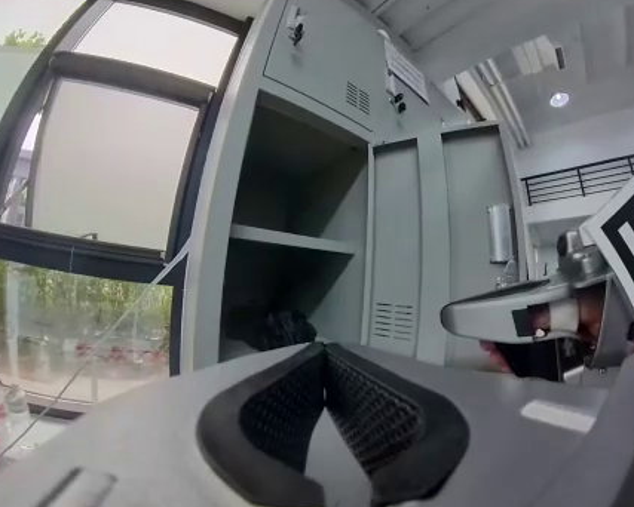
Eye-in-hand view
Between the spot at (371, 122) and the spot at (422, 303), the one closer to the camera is the spot at (422, 303).
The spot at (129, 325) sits 821 mm from the camera.
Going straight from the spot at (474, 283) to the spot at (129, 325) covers 1224 mm.
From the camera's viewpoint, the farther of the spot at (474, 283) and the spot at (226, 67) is the spot at (226, 67).
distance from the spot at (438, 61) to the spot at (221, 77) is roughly 1616 mm
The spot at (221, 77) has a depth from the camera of 901 mm.
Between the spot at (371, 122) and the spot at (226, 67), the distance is 1027 mm.
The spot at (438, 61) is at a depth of 1262 mm.
